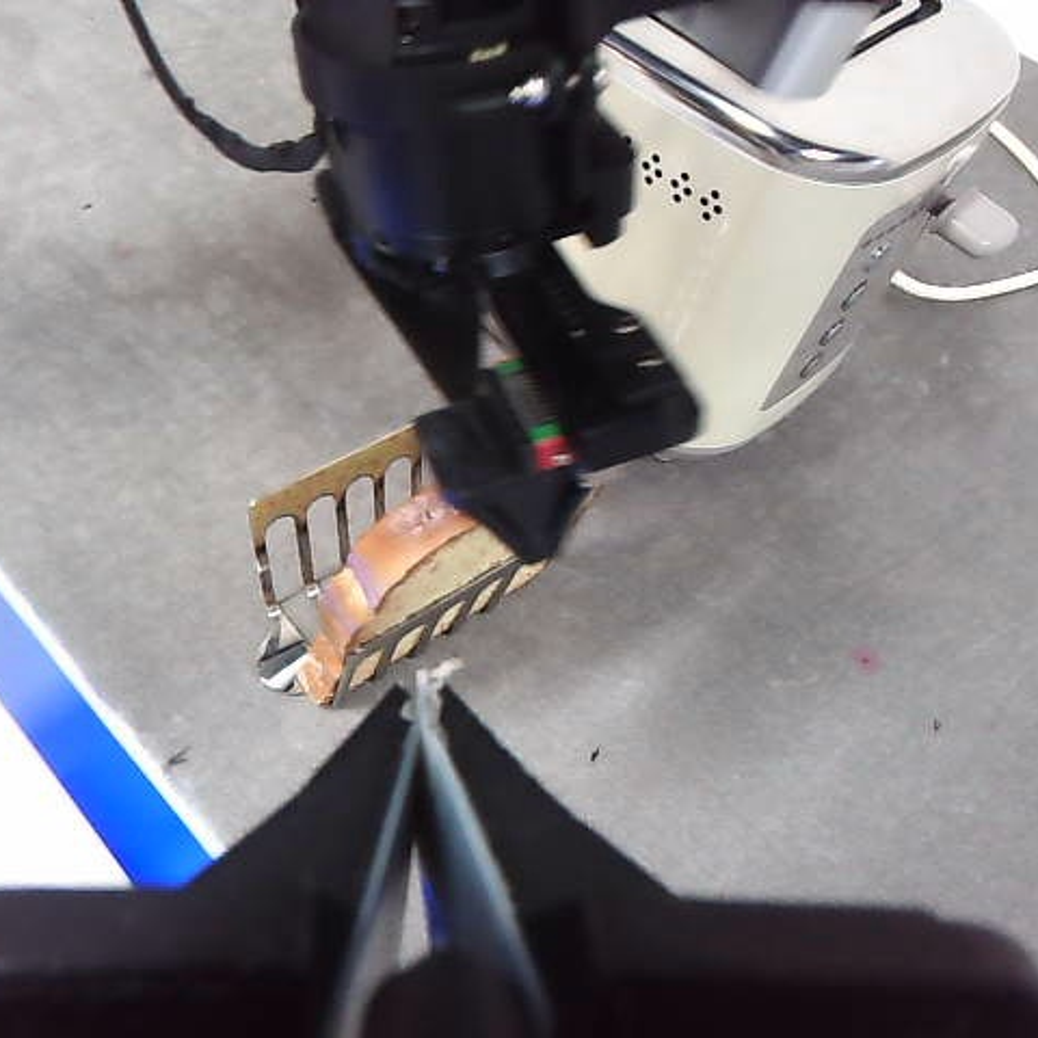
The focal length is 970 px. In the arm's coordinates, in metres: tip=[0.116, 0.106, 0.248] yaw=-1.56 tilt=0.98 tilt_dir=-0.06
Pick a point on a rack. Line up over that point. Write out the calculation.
Rack: pixel (379, 552)
Going straight down, the gripper lands at: (340, 998)
Offset right in the image ≈ -0.003 m
Offset up in the image ≈ 0.099 m
Image right, in the arm's axes = (cos(yaw), sin(yaw)) = (cos(-1.56), sin(-1.56)) = (0.011, -1.000)
Image up, in the arm's axes = (-sin(yaw), cos(yaw)) = (1.000, 0.011)
Move = offset right · image right + offset up · image up = -0.003 · (0.011, -1.000) + 0.099 · (1.000, 0.011) = (0.099, 0.004) m
Goal = tip + move = (0.116, 0.106) + (0.099, 0.004) = (0.215, 0.110) m
Distance to move = √(0.099² + 0.004²) = 0.099 m
Lined up before moving (within 0.02 m)? 0.099 ≥ 0.02, so no
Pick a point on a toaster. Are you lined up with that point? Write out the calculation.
Toaster: pixel (809, 217)
Going straight down, the gripper lands at: (340, 998)
Offset right in the image ≈ 0.138 m
Offset up in the image ≈ 0.227 m
Image right, in the arm's axes = (cos(yaw), sin(yaw)) = (cos(-1.56), sin(-1.56)) = (0.011, -1.000)
Image up, in the arm's axes = (-sin(yaw), cos(yaw)) = (1.000, 0.011)
Move = offset right · image right + offset up · image up = 0.138 · (0.011, -1.000) + 0.227 · (1.000, 0.011) = (0.229, -0.136) m
Goal = tip + move = (0.116, 0.106) + (0.229, -0.136) = (0.345, -0.030) m
Distance to move = √(0.229² + (-0.136)²) = 0.266 m
Lined up (within 0.02 m)? 0.266 ≥ 0.02, so no
